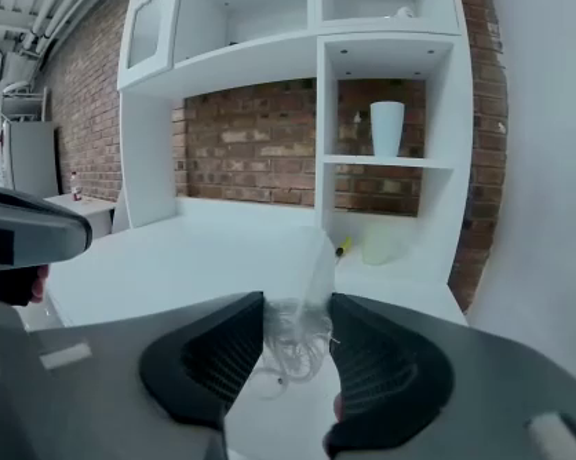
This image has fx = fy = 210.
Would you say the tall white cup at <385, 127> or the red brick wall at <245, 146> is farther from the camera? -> the red brick wall
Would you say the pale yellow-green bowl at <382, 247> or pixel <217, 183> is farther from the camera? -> pixel <217, 183>
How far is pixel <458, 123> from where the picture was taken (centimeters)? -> 28.7 cm
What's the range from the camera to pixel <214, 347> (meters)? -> 0.070 m
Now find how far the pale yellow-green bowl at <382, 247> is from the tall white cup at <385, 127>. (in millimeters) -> 273 mm
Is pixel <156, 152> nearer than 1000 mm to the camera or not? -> yes
